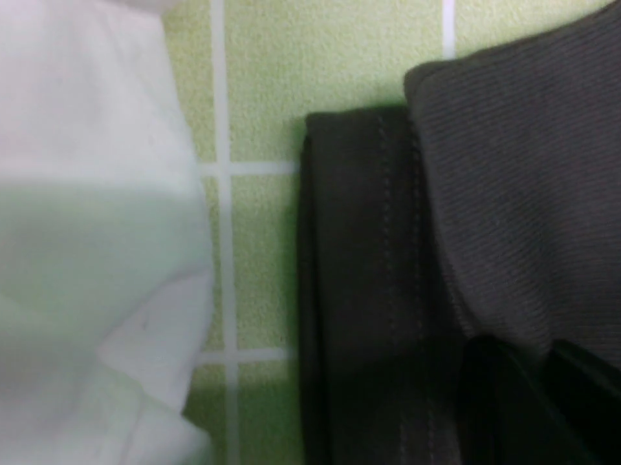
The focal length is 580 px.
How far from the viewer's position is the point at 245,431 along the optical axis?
11.4cm

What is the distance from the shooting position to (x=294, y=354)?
0.376ft

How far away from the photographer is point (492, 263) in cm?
10.9

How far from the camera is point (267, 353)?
11.4 centimetres

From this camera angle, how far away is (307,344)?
0.366ft

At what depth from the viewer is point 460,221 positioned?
0.108 m

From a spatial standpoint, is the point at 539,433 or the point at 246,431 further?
the point at 246,431

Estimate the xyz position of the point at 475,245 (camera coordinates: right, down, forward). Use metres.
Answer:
(0.030, 0.002, 0.109)

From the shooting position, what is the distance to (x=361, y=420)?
110 millimetres

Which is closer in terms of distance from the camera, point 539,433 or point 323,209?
point 539,433

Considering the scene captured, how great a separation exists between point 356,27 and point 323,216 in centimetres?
3.7

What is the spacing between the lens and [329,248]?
11.0 cm

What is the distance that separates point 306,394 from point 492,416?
0.114ft

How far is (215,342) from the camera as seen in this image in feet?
0.368

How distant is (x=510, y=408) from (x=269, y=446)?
4.7cm

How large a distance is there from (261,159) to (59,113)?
0.120 feet

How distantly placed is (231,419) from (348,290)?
0.034 m

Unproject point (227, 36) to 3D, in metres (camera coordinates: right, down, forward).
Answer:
(-0.015, -0.036, 0.109)

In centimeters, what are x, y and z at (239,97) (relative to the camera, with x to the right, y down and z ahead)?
(-1.3, -2.5, 11.0)

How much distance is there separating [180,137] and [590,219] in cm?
8.0
